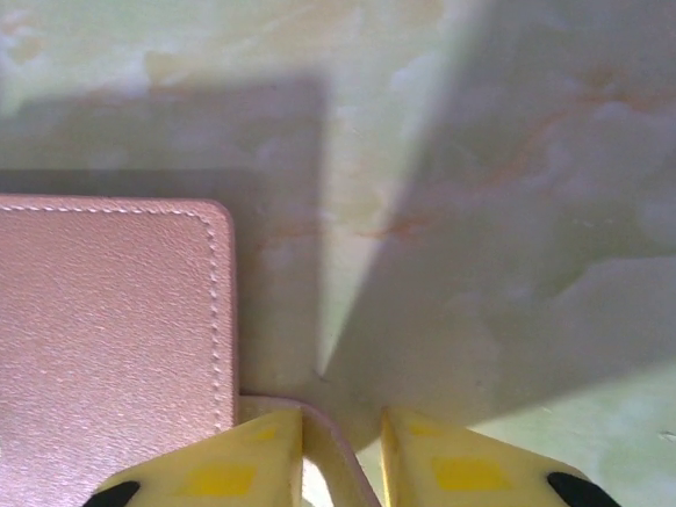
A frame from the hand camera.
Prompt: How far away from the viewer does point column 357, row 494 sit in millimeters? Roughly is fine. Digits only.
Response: 82

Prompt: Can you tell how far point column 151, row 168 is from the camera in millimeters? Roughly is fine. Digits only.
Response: 90

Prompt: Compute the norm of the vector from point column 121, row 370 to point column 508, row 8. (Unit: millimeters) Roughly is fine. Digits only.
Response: 103

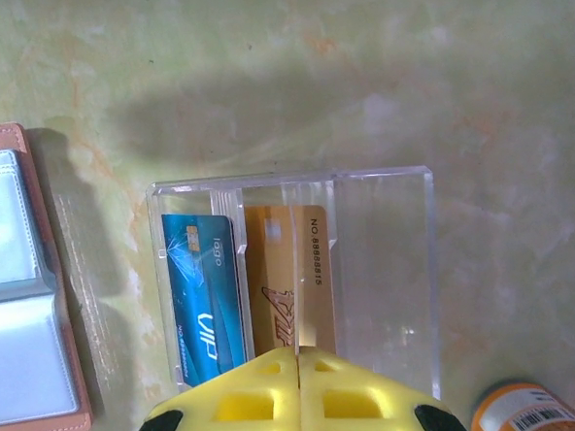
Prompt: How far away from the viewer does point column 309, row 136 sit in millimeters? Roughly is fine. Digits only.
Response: 187

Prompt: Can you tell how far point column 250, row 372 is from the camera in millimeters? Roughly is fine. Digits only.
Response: 77

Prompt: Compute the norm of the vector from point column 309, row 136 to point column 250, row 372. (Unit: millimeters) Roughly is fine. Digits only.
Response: 133

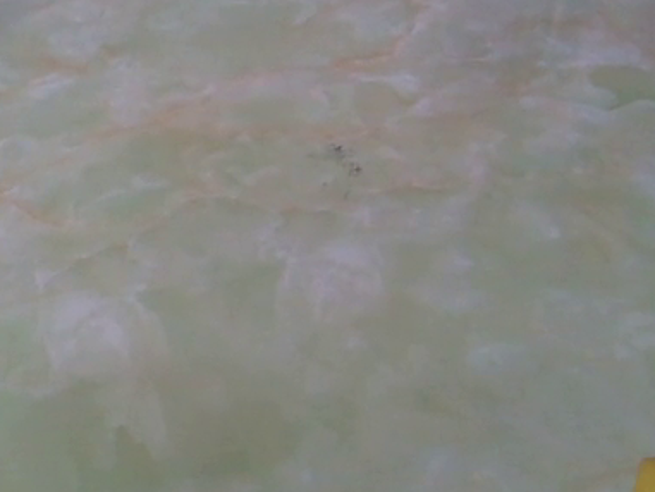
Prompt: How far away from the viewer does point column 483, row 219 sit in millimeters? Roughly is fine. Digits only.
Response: 229

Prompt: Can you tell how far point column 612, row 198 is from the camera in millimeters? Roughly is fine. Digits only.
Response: 237

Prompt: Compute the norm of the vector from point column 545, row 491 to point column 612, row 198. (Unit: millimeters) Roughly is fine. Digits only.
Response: 112

